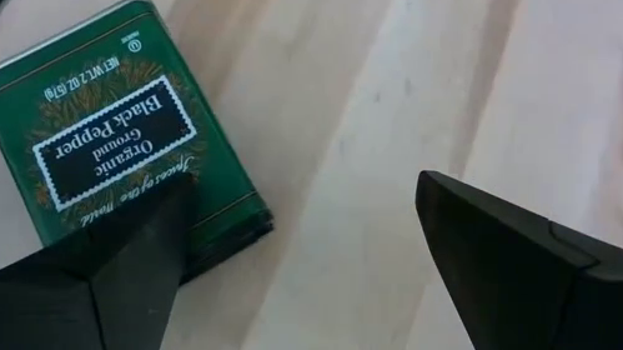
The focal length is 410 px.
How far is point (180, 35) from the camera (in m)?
0.152
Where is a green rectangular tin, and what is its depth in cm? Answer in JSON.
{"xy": [105, 123], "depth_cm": 11.1}
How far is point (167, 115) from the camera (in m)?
0.111
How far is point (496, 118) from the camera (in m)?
0.141
